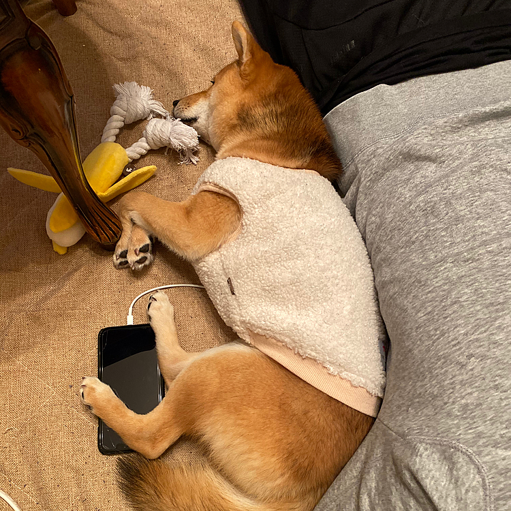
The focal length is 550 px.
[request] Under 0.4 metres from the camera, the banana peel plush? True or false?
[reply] false
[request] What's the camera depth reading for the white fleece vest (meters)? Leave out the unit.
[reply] 0.588
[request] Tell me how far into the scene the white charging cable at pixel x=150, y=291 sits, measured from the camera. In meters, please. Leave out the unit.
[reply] 0.698
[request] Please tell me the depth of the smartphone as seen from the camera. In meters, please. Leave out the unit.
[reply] 0.659
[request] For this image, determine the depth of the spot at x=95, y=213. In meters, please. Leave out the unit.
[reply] 0.636
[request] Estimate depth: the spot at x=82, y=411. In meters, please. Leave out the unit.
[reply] 0.641
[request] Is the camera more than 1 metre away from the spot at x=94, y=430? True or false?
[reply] false
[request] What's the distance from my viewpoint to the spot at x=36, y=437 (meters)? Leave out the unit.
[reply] 0.631
